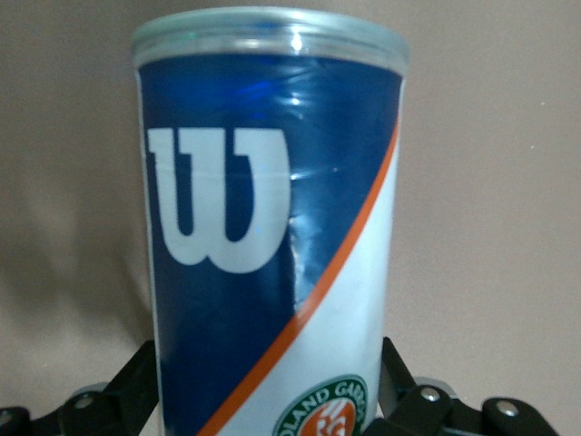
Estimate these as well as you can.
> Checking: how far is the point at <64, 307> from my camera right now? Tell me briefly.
Somewhere near 143 mm.
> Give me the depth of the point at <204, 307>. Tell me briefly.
Approximately 94 mm.
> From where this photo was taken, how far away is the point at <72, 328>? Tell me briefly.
145 mm, roughly.
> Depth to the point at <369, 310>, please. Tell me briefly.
Depth: 110 mm.
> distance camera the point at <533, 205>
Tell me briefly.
Looks like 181 mm.
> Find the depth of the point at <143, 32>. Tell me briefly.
Its depth is about 91 mm.
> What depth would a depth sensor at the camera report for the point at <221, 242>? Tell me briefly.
About 90 mm from the camera.
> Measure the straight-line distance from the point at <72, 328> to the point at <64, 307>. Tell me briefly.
I'd say 10 mm.
